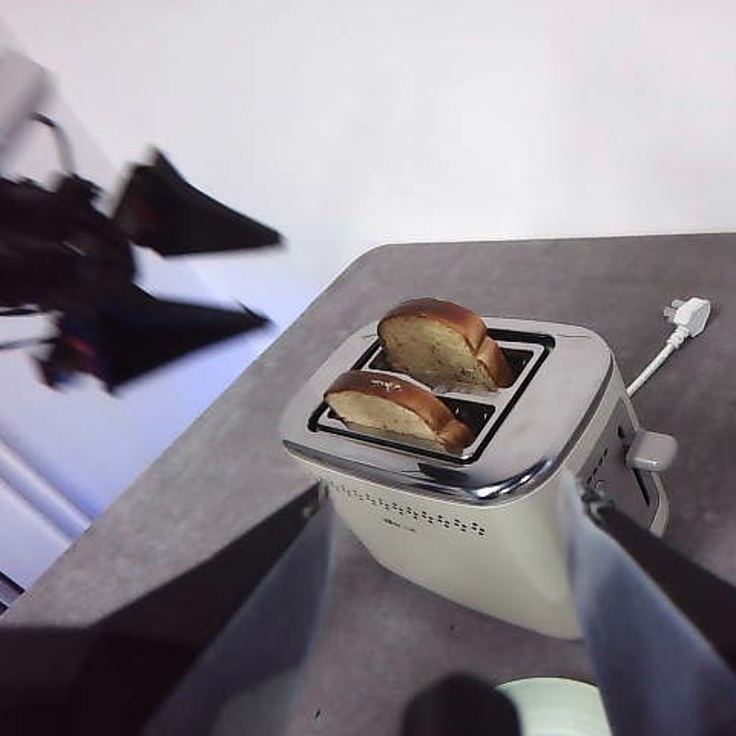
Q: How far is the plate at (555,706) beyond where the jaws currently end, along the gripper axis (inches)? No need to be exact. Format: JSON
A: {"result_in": 9}
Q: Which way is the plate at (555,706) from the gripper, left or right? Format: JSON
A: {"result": "right"}
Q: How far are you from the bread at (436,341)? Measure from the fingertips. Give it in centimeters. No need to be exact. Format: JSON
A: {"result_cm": 37}
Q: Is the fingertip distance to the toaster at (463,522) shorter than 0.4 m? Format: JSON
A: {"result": true}
